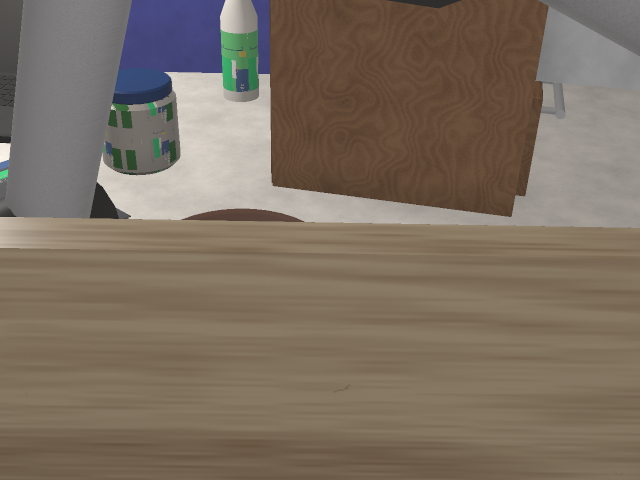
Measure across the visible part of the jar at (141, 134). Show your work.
Physical size ≈ 12.2 cm
Endpoints: (141, 68), (141, 174)
Size in the image = 174 - 68 = 106 px
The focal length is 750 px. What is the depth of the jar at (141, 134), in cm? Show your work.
Depth = focal length × physical size / size in the image = 750 × 12.2 / 106 = 86.3 cm
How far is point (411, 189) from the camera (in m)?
0.80
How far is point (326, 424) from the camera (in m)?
0.28
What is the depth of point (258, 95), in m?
1.08
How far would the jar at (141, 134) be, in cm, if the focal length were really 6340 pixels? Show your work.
Depth = focal length × physical size / size in the image = 6340 × 12.2 / 106 = 729.7 cm
